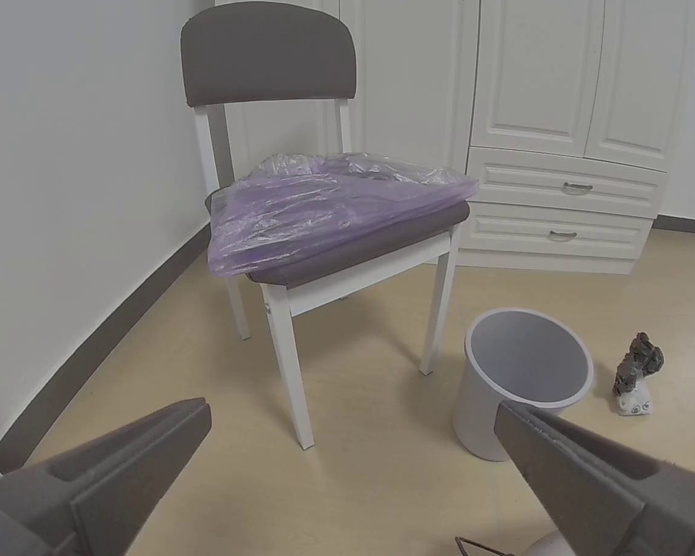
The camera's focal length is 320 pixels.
For the spot at (x=224, y=514) and the spot at (x=511, y=208), which is farther from the camera?
spot at (x=511, y=208)

Judge whether the spot at (x=592, y=26) lies more than 40 centimetres away from the camera. True or false?
true

need distance the spot at (x=511, y=208) to the spot at (x=224, y=514)
Use cm.
113.1

how far away is the spot at (x=163, y=247) from the camera in this shot
Use cm.
101.1

Is the spot at (x=128, y=411) at a shallower depth than the spot at (x=124, y=294)? True or false?
true

The spot at (x=322, y=104) — depth? Use cm.
87.7

how far apart the spot at (x=592, y=26) and the spot at (x=128, y=411)
Use cm.
162.4

Now find how far the spot at (x=322, y=104) is from the spot at (x=124, y=294). Use cm.
84.3

